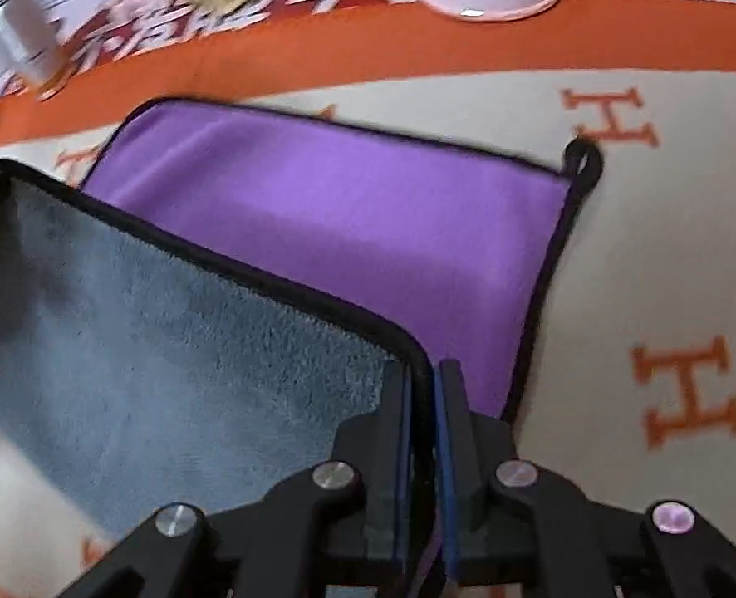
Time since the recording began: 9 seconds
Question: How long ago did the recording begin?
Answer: 9 seconds

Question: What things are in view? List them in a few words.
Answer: Grey-blue cloth, purple cloth, gripper, patterned cover

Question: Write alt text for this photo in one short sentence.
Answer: A black gripper holds the edge of a grey-blue cloth above a purple cloth on a cream and orange surface.

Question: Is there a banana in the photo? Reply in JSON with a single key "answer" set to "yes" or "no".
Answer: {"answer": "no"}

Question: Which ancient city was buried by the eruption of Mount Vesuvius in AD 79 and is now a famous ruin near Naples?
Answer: Pompeii

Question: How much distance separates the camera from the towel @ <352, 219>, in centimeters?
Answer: 23.9 cm

